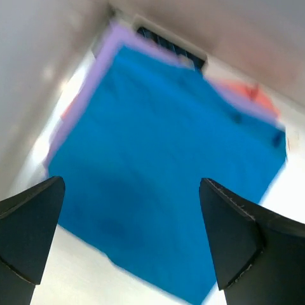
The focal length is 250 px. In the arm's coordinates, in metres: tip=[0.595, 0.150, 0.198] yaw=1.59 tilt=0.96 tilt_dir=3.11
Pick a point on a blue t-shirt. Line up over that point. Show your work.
Blue t-shirt: at (164, 159)
Spot straight below the gripper: (128, 177)
Error right in the picture ≈ 0.046 m
Error up in the picture ≈ 0.024 m
Picture right, in the arm's axes = (cos(yaw), sin(yaw)) = (cos(1.59), sin(1.59)) = (-0.019, 1.000)
Picture up, in the arm's axes = (-sin(yaw), cos(yaw)) = (-1.000, -0.019)
Move = error right * picture right + error up * picture up = 0.046 * (-0.019, 1.000) + 0.024 * (-1.000, -0.019) = (-0.025, 0.046) m
Goal = tip + move = (0.595, 0.150) + (-0.025, 0.046) = (0.570, 0.196) m
Distance to move = sqrt((-0.025)^2 + 0.046^2) = 0.052 m
Lined up before the move (within 0.02 m)? 0.052 >= 0.02, so no
